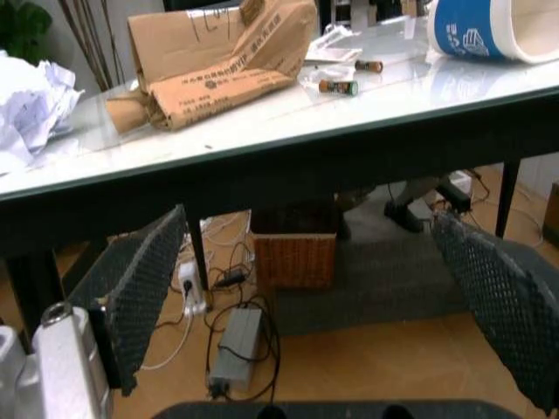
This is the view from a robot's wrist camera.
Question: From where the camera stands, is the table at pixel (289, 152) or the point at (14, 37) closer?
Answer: table at pixel (289, 152)

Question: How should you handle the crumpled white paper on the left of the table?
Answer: Grip it gently but securely.

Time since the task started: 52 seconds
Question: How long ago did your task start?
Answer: The task started 52 seconds ago.

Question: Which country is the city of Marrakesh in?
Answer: Marrakesh is in Morocco.

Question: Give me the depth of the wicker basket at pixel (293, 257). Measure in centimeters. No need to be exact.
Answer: 106

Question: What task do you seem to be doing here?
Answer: I may be clearing items off the table, but the photo doesn't make the task certain.

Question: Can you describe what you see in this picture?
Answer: A glossy white table holds crumpled paper, brown cardboard packaging, two small batteries and a blue-and-white cylindrical container, with a woven basket and tangled cables on the floor below.

